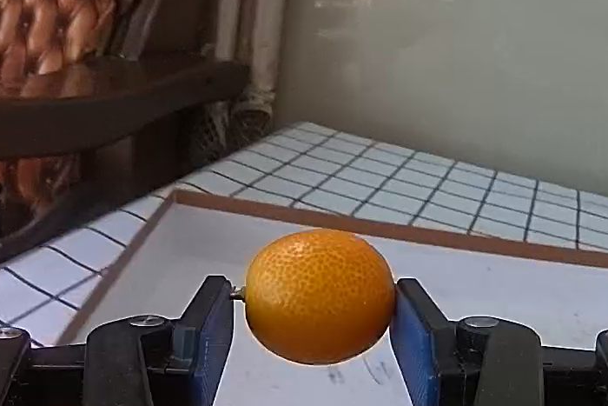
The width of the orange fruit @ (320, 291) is 0.033 m.
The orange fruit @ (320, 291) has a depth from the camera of 0.135 m.
